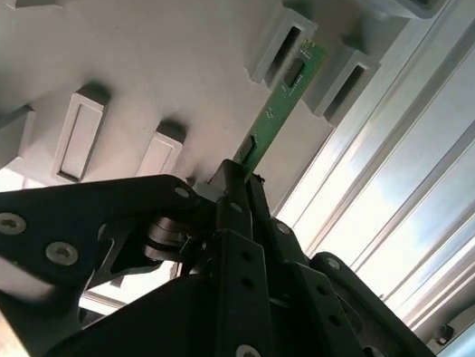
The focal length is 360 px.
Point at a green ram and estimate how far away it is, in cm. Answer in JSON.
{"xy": [280, 103], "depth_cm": 15.1}
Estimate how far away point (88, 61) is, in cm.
19.2
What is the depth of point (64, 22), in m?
0.182
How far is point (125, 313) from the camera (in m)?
0.071
